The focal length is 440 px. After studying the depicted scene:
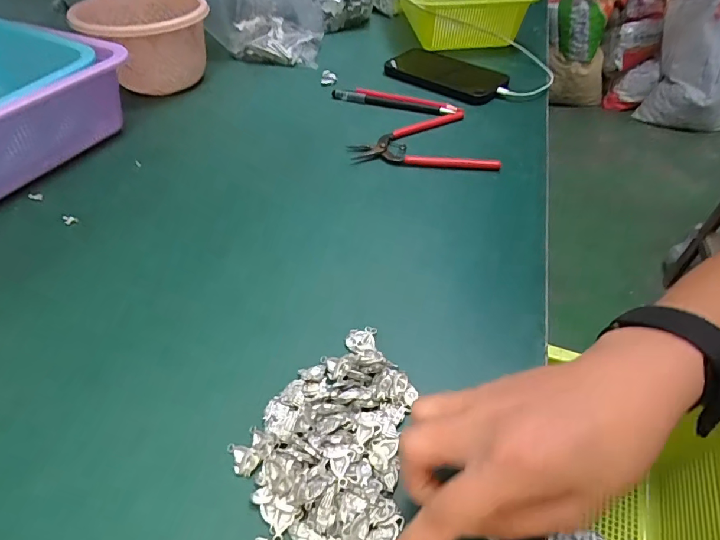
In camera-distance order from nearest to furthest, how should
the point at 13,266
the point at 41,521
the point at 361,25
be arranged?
the point at 41,521, the point at 13,266, the point at 361,25

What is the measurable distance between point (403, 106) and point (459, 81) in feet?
0.505

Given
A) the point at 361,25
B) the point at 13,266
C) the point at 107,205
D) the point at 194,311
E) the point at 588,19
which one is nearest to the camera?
the point at 194,311

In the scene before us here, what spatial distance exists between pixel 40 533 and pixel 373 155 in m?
0.382

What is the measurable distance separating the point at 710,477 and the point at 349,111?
0.499m

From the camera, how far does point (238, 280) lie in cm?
35.5

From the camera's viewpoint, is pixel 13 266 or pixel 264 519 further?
pixel 13 266

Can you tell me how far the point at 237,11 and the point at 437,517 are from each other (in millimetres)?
731

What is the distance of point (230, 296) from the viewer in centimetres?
34.1

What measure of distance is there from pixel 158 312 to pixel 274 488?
0.164m

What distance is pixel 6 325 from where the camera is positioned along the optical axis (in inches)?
12.68

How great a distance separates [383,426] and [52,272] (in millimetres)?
290

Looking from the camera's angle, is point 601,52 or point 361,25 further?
point 601,52

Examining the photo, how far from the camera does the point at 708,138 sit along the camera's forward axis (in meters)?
1.973

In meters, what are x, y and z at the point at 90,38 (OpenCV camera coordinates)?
(-0.284, -0.245, 0.484)

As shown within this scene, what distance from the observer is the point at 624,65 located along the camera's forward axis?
2048mm

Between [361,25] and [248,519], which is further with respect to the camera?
[361,25]

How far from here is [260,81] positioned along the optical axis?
60.1 cm

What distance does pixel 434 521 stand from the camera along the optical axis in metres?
0.169

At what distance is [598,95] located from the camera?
2.091 m

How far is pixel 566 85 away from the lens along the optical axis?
2.041 meters

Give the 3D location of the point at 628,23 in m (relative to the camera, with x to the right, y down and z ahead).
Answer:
(1.259, -1.155, 1.970)

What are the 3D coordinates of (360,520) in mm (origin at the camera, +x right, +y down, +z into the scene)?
(1, 124, 216)
